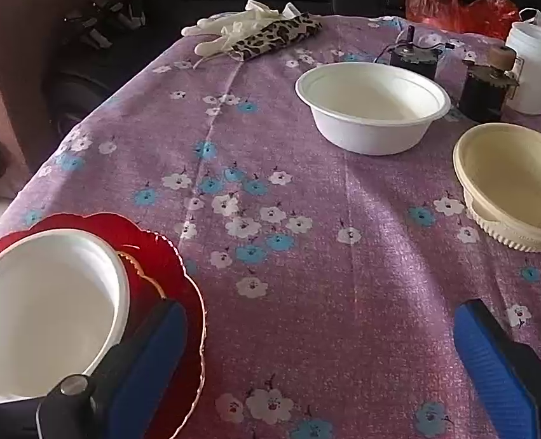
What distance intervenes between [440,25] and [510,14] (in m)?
0.248

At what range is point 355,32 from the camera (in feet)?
1.938

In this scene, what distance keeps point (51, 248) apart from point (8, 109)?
46.81 inches

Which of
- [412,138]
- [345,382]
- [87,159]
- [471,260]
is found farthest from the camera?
[87,159]

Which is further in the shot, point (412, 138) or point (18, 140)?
point (18, 140)

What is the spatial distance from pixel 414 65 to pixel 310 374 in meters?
0.361

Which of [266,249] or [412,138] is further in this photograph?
[412,138]

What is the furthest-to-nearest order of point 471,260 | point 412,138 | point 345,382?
1. point 412,138
2. point 471,260
3. point 345,382

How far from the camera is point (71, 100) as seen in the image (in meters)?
1.214

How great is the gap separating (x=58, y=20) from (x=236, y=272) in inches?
53.43

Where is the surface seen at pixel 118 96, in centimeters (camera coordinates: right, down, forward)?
(-20.2, -15.6, 46.8)

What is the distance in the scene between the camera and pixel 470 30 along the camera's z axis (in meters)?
0.992

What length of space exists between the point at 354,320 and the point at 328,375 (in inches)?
1.73

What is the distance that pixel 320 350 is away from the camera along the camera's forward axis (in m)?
0.239

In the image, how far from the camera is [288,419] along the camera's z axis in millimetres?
208

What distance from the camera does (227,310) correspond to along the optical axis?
26.2cm

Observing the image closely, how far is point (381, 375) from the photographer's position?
0.730 feet

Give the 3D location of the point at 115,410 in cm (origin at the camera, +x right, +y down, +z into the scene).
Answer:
(-3.3, 3.9, 7.0)

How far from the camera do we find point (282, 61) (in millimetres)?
524

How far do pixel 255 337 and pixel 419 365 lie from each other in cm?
10.7

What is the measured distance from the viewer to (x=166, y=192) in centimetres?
34.6

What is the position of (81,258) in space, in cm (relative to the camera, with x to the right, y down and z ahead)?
(-13.0, 2.8, 24.5)
